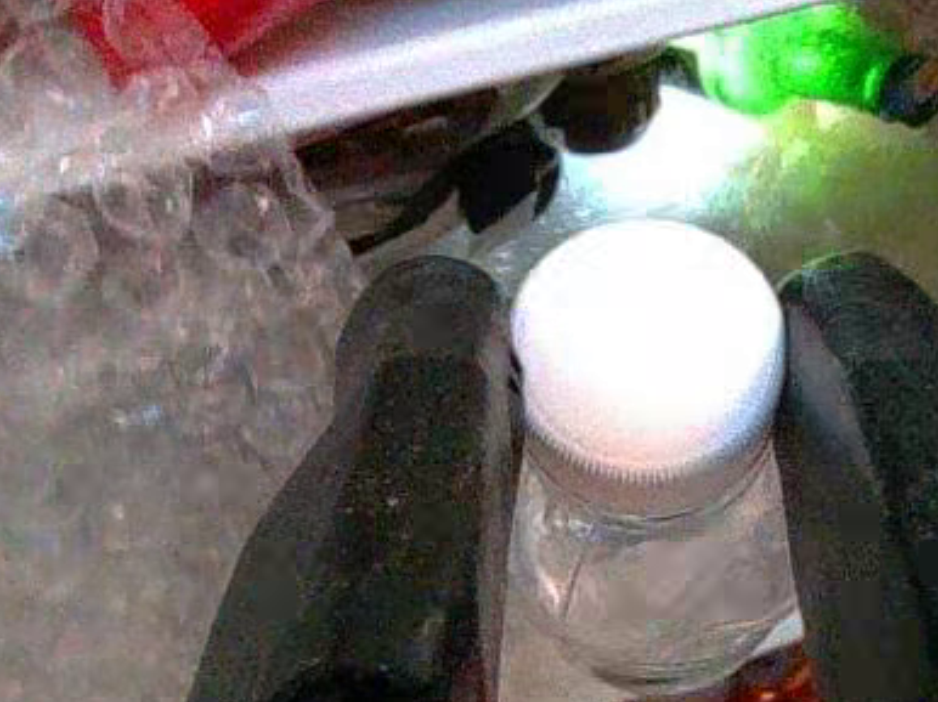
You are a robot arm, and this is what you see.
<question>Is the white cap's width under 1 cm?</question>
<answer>No</answer>
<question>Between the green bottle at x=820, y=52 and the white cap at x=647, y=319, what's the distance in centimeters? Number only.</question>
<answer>40.3</answer>
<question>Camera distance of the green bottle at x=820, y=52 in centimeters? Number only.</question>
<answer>46.7</answer>
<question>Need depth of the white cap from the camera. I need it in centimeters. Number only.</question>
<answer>9.4</answer>
